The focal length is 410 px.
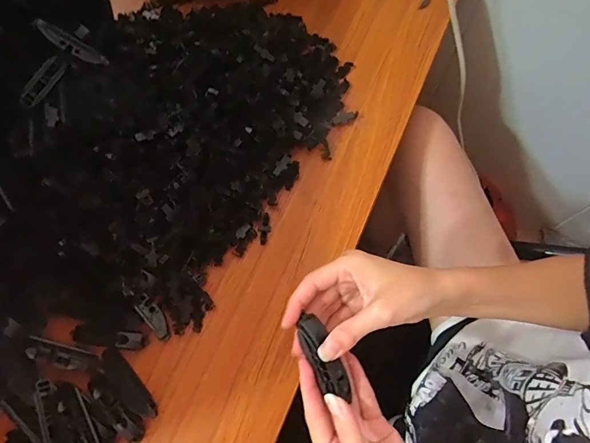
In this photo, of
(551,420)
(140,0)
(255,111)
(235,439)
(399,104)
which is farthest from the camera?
(140,0)

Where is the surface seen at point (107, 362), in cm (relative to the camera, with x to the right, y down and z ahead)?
(-19.2, 14.4, 41.9)

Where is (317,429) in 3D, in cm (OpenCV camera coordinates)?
(1.6, 15.4, 30.5)

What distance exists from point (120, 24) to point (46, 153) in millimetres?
207

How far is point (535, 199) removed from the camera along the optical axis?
918 mm

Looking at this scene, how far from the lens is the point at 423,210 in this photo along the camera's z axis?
549 millimetres

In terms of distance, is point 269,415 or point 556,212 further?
point 556,212

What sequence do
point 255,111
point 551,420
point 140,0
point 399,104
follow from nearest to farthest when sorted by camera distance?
1. point 551,420
2. point 255,111
3. point 399,104
4. point 140,0

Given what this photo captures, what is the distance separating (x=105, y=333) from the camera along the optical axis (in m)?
0.42

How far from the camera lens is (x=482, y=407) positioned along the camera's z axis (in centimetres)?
43.4

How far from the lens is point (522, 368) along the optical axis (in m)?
0.36

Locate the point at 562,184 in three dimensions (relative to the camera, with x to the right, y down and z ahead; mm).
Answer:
(556, -78, 853)

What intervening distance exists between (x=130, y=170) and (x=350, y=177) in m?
0.24

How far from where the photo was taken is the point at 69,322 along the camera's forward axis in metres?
0.43

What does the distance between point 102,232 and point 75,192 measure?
5.5cm

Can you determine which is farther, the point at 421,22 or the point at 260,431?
the point at 421,22

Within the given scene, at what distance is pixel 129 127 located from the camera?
42.6cm

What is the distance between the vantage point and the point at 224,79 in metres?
0.45

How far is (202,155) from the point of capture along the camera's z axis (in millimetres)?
436

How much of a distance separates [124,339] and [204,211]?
150 mm

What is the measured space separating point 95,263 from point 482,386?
0.44m

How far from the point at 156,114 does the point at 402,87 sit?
296mm

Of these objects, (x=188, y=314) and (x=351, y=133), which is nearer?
(x=188, y=314)
